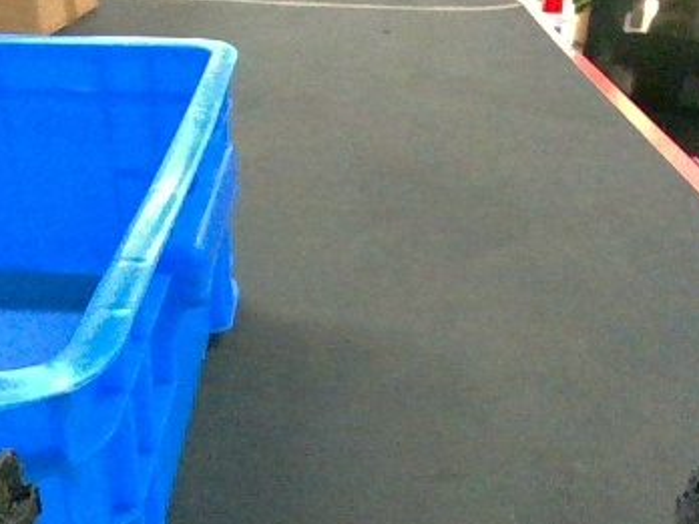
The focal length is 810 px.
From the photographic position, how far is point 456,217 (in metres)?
0.699

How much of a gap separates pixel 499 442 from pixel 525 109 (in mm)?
621

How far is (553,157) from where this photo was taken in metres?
0.842

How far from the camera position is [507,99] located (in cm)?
100.3

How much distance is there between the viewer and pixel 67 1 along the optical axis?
1.202 meters

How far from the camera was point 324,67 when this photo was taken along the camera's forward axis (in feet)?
3.542

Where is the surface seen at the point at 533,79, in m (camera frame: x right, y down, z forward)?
(0.238, -0.238, 1.085)

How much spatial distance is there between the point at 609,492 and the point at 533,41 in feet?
3.214

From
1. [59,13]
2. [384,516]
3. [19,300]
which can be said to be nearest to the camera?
[384,516]

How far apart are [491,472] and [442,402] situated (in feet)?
0.192

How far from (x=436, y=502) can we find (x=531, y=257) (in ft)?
0.959

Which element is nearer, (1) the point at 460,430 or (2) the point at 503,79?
(1) the point at 460,430

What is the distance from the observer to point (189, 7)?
4.508 feet

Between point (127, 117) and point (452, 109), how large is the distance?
0.559 m

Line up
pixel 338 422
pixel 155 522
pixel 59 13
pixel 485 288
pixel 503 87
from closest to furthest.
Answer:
1. pixel 155 522
2. pixel 338 422
3. pixel 485 288
4. pixel 503 87
5. pixel 59 13

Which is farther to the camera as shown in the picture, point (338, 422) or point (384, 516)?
point (338, 422)

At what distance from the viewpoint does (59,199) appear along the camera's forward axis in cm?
49.7

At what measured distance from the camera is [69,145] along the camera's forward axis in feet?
1.574

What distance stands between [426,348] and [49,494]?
327 millimetres

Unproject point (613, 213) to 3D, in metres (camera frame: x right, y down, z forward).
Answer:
(0.229, -0.041, 0.724)

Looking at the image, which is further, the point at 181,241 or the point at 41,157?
the point at 41,157

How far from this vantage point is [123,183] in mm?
492

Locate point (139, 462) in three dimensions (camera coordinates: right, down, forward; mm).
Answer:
(-71, 68, 266)
